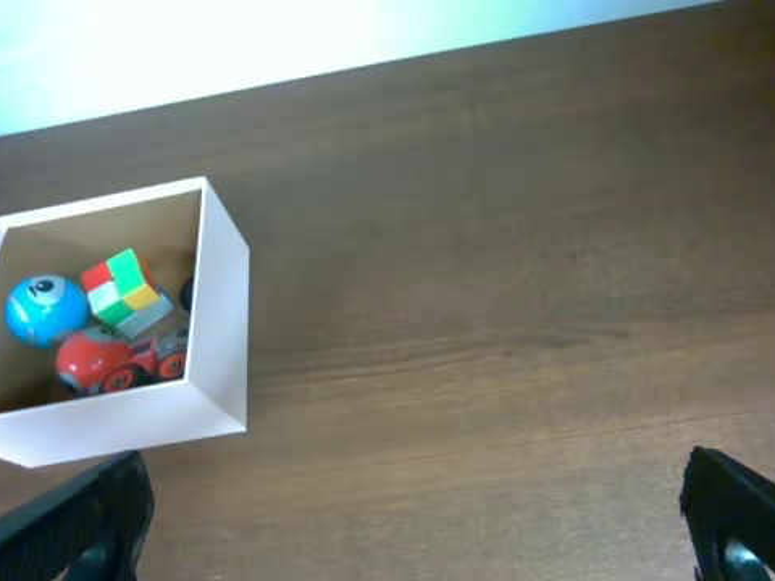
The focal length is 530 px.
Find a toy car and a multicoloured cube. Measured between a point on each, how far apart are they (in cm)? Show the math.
Toy car: pixel (105, 365), depth ~ 41.3 cm
Multicoloured cube: pixel (129, 304), depth ~ 45.3 cm
Offset across the image ~ 4.8 cm
Depth offset = 45.3 - 41.3 = 4.0 cm
Total distance = sqrt(offset across the image**2 + depth offset**2) = sqrt(4.8**2 + 4.0**2) = 6.2 cm
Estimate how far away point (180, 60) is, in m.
0.63
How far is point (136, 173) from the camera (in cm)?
60.4
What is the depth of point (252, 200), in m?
0.56
